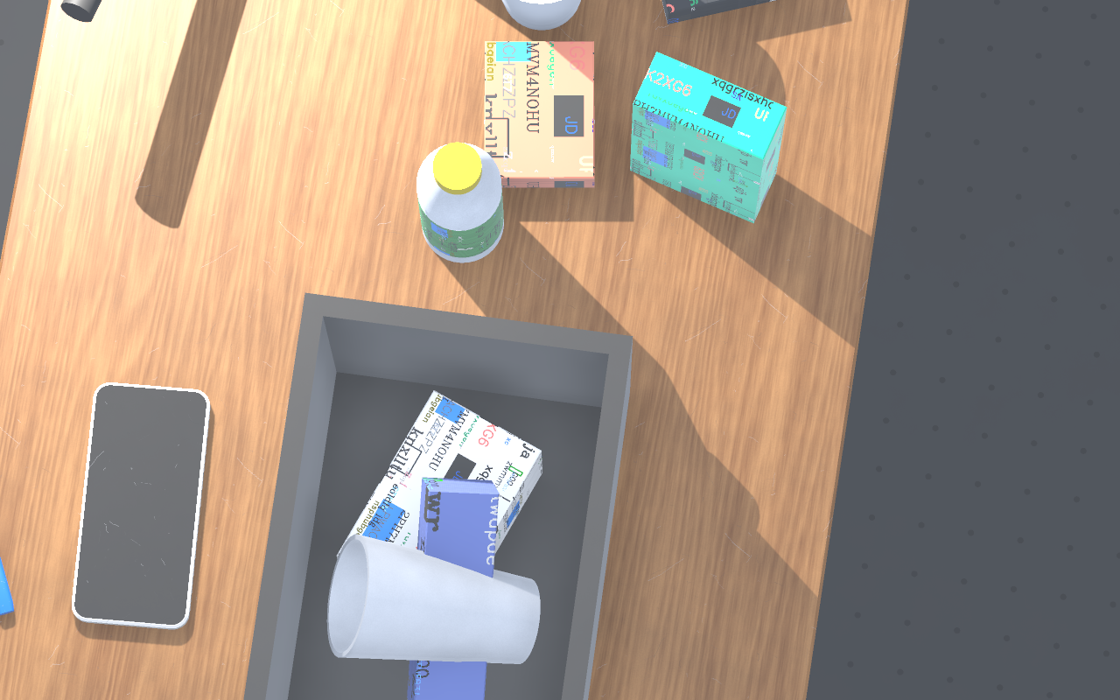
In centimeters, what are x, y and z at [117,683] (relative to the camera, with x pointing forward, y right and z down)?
(305.4, -27.9, 21.0)

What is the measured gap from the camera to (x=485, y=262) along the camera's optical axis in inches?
122.43

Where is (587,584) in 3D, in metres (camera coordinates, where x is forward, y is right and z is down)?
(2.894, 0.016, 0.140)

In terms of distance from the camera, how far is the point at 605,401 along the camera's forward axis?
9.572 ft

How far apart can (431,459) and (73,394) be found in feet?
0.82

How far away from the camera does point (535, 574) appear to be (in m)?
3.06

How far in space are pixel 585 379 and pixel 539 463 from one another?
65mm

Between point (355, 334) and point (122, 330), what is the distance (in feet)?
0.67

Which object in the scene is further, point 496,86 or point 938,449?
point 938,449

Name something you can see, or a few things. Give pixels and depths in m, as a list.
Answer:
- phone (141, 506): 3.070 m
- cup (426, 607): 2.911 m

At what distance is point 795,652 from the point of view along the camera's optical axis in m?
3.06

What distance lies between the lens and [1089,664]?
146.92 inches

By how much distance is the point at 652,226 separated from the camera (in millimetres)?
3114

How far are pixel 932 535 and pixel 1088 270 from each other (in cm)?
24.4

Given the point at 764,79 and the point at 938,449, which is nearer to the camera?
the point at 764,79

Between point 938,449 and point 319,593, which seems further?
point 938,449

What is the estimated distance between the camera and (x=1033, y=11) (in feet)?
12.60

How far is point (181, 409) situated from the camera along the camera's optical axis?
3082 millimetres
